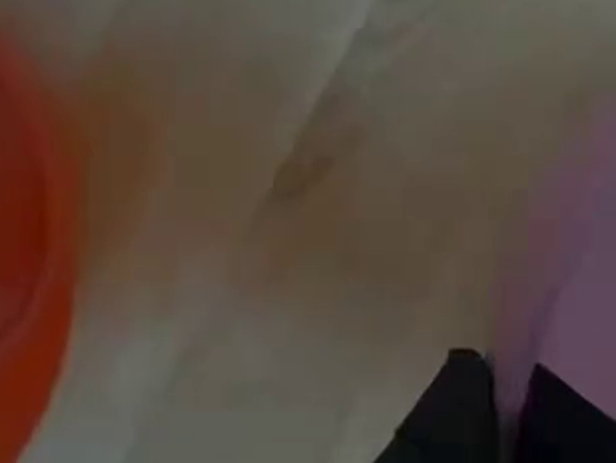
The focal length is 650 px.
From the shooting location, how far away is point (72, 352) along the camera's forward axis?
0.509 feet

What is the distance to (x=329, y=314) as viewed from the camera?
0.157m

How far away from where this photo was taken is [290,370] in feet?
0.522

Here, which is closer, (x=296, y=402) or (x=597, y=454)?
(x=597, y=454)

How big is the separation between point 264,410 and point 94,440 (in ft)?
0.127

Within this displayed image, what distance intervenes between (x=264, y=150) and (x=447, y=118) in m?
0.042

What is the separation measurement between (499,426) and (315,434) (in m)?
0.092

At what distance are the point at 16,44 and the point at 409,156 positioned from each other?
3.23 inches

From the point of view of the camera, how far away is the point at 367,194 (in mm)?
151

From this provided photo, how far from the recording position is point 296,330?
15.7cm

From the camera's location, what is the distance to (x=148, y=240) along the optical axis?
0.494 feet

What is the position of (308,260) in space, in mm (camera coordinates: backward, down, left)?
(-154, 7, -1)

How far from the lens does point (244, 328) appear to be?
0.513ft

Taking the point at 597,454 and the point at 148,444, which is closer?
the point at 597,454

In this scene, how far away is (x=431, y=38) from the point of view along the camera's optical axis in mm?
145

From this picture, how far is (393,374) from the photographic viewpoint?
6.34 inches

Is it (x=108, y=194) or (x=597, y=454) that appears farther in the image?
(x=108, y=194)

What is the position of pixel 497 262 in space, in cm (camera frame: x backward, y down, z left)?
(-15.6, 0.8, -4.7)

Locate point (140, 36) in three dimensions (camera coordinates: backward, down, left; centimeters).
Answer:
(-14.2, -3.9, 3.3)

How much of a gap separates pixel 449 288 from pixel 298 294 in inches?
1.46
